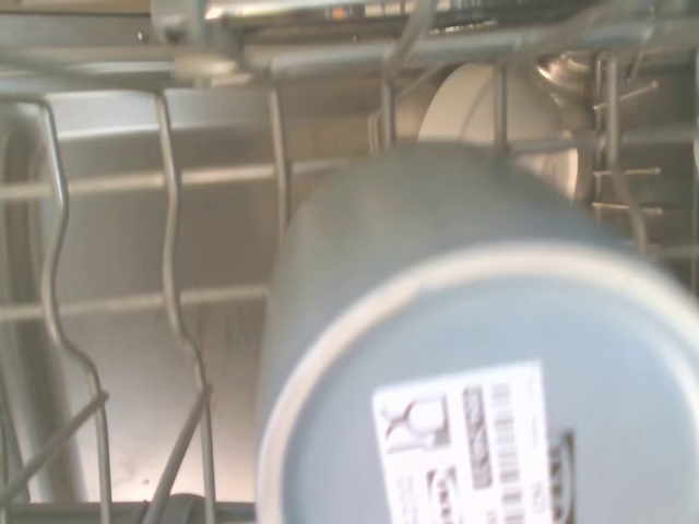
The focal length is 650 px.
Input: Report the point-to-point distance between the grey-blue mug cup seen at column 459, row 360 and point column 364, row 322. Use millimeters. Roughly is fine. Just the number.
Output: 16
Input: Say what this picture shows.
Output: A grey-blue cup or mug with a label on its base sits upside down in a wire dishwasher rack.
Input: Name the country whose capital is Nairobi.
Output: Nairobi is the capital of Kenya.
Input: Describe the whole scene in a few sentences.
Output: The base of a grey-blue, rounded piece of crockery fills the lower right, with a white sticker showing a glass-and-fork symbol and a barcode. Metal wire racks run across the view, and a pale dish is partly visible behind it. The image is somewhat blurry, with shiny metal surfaces in the background.
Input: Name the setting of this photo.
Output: It looks like the inside of a dishwasher.
